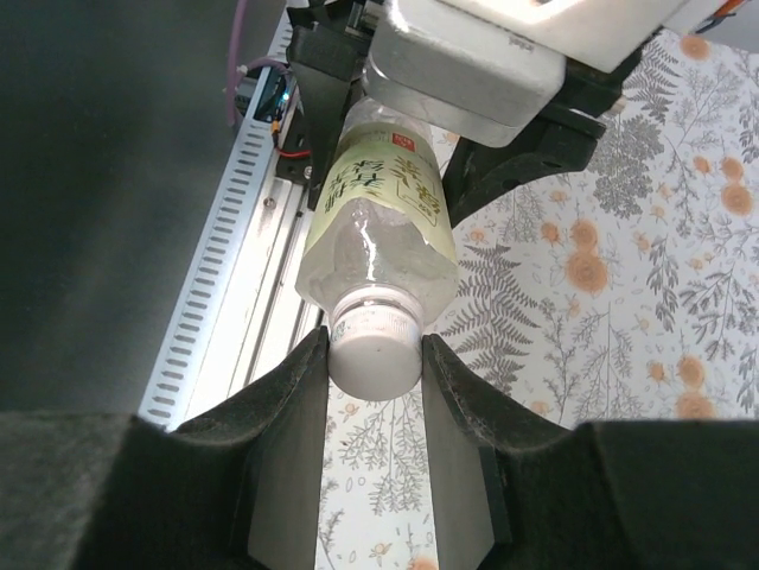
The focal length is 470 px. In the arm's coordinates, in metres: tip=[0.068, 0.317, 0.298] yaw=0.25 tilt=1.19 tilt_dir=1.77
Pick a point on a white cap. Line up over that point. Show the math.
White cap: pixel (375, 339)
Where the gripper would land: (376, 343)
Offset right in the image ≈ -0.001 m
Offset up in the image ≈ -0.002 m
Image right, in the arm's axes = (cos(yaw), sin(yaw)) = (cos(0.25), sin(0.25)) = (0.969, 0.247)
Image up, in the arm's axes = (-sin(yaw), cos(yaw)) = (-0.247, 0.969)
Move = offset right × image right + offset up × image up = -0.001 × (0.969, 0.247) + (-0.002) × (-0.247, 0.969) = (0.000, -0.002) m
New position = tip + move = (0.068, 0.317) + (0.000, -0.002) = (0.068, 0.315) m
Distance to move = √(0.000² + (-0.002)²) = 0.002 m
Lined up to begin with (within 0.02 m)? 0.002 < 0.02, so yes
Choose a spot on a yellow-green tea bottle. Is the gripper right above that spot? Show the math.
Yellow-green tea bottle: pixel (377, 196)
Where the gripper would land: (376, 343)
Offset right in the image ≈ 0.001 m
Offset up in the image ≈ 0.056 m
Image right, in the arm's axes = (cos(yaw), sin(yaw)) = (cos(0.25), sin(0.25)) = (0.969, 0.247)
Image up, in the arm's axes = (-sin(yaw), cos(yaw)) = (-0.247, 0.969)
Move = offset right × image right + offset up × image up = 0.001 × (0.969, 0.247) + 0.056 × (-0.247, 0.969) = (-0.013, 0.055) m
New position = tip + move = (0.068, 0.317) + (-0.013, 0.055) = (0.055, 0.372) m
Distance to move = √((-0.013)² + 0.055²) = 0.057 m
Lined up (within 0.02 m)? 0.057 ≥ 0.02, so no
